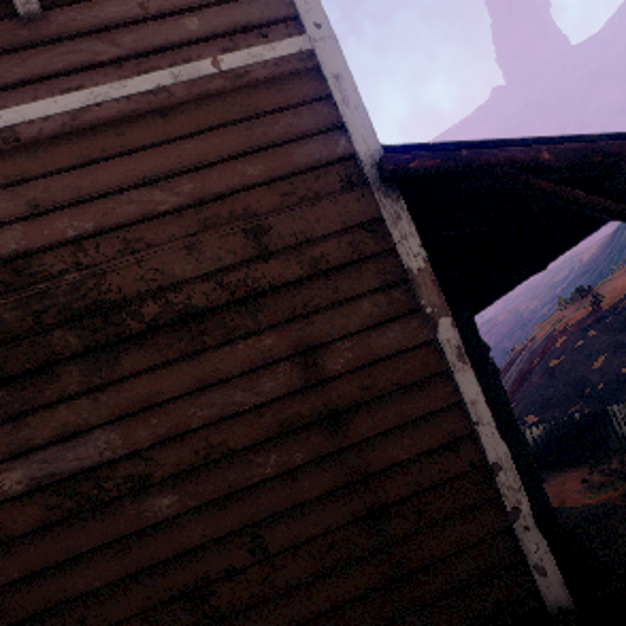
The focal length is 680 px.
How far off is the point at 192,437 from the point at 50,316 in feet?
3.49

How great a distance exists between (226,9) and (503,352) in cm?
6576

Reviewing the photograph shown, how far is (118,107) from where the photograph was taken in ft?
14.6

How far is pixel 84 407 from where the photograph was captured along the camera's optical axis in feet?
12.6

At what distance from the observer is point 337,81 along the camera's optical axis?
4.78 m

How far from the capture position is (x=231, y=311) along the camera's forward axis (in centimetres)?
420

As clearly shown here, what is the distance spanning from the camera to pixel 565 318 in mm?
24594

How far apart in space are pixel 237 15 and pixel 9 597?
12.5 ft

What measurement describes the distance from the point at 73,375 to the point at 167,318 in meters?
0.63

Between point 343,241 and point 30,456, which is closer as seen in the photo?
point 30,456

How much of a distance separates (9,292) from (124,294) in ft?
2.09

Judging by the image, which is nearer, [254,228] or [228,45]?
[254,228]

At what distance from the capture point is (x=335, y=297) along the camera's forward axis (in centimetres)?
435

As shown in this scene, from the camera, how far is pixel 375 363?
14.1ft

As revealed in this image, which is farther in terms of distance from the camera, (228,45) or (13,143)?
(228,45)

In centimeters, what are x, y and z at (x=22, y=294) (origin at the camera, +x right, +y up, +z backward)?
(-166, 8, -397)

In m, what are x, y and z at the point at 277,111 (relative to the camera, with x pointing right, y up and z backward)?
(-0.23, 1.23, -4.66)

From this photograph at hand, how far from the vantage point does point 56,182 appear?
4230 millimetres

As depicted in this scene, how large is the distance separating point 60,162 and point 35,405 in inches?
57.4

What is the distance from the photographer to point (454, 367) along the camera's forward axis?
14.3 feet

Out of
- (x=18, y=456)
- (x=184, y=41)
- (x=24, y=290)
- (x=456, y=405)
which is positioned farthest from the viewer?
(x=184, y=41)

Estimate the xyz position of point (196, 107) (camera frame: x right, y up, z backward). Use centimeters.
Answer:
(-73, 123, -456)

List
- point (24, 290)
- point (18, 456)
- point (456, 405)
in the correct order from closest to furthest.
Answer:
point (18, 456) → point (24, 290) → point (456, 405)
